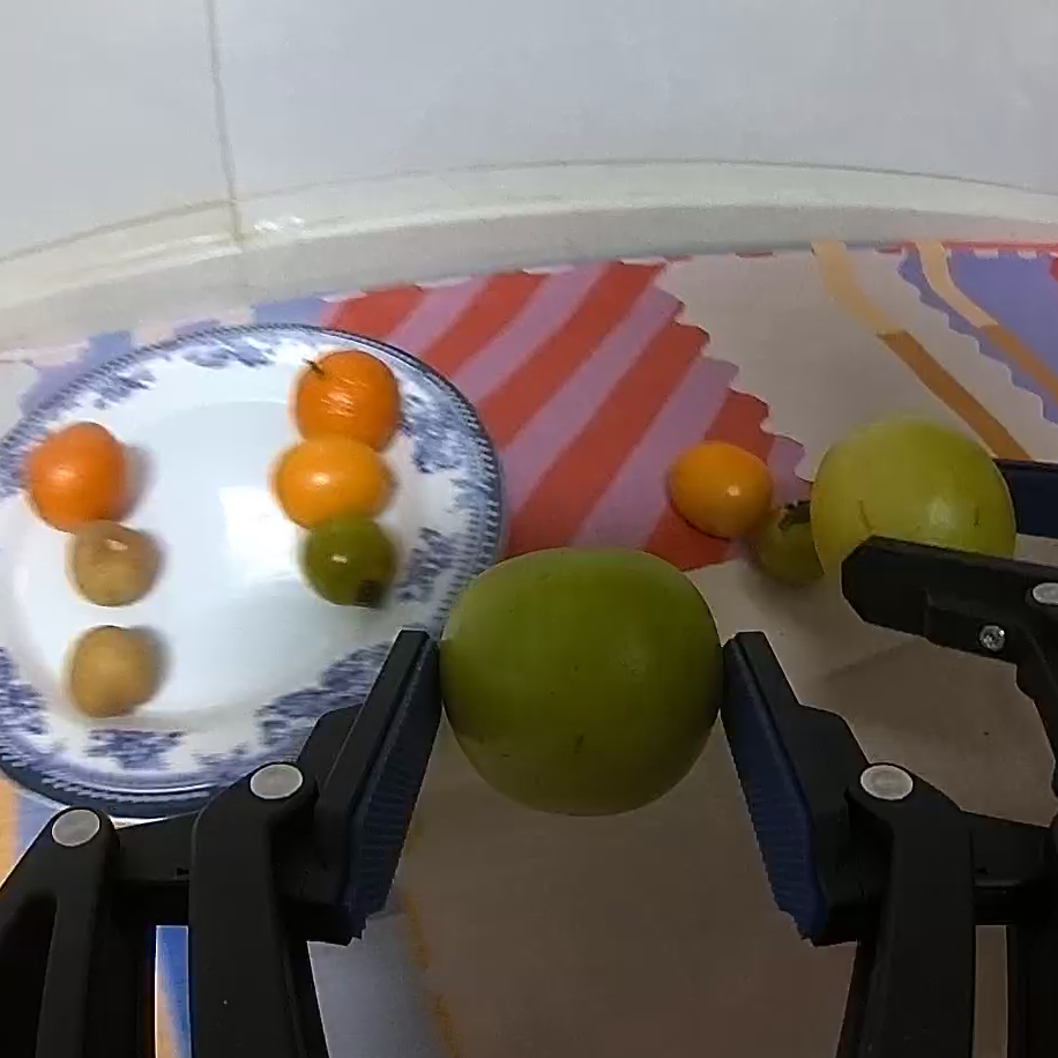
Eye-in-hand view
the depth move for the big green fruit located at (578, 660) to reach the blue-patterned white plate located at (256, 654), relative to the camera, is farther
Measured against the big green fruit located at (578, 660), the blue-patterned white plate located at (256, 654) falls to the left in the image.
